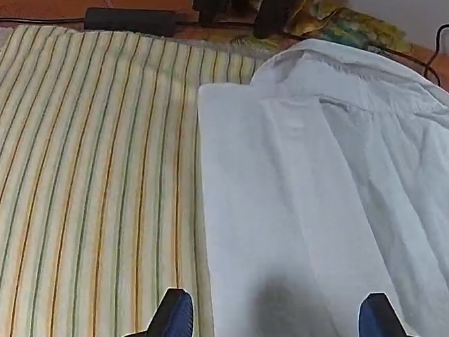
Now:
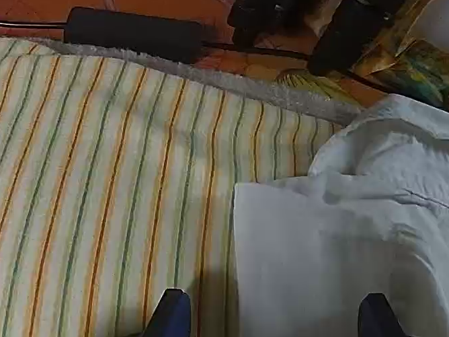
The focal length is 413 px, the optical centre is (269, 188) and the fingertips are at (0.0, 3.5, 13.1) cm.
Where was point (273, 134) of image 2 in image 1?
[225, 68]
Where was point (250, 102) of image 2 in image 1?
[208, 50]
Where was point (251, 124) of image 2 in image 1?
[210, 62]
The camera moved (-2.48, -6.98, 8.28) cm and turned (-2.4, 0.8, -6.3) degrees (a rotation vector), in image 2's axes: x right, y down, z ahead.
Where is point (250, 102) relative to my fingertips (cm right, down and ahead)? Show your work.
In image 1: (208, 50)
Lens distortion: too large to triangulate
Depth by eye ≈ 17.5 cm
Right of the camera = (x − centre x) × depth ÷ focal length = (250 − 269) × 17.5 ÷ 413 = -0.8 cm
Down from the camera = (y − centre y) × depth ÷ focal length = (102 − 188) × 17.5 ÷ 413 = -3.6 cm
From the fingertips = (right, down, depth) − fingertips = (-0.8, -3.6, 17.5) − (0.0, 3.5, 13.1) = (-0.8, -7.1, 4.4) cm
Is that point where the fingertips would close? no
